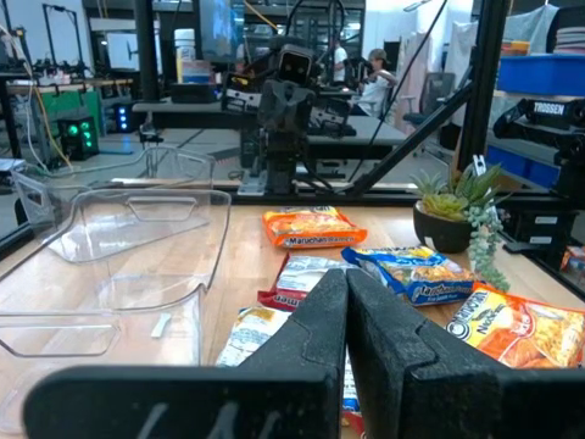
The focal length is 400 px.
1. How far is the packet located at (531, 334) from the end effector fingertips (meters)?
0.300 meters away.
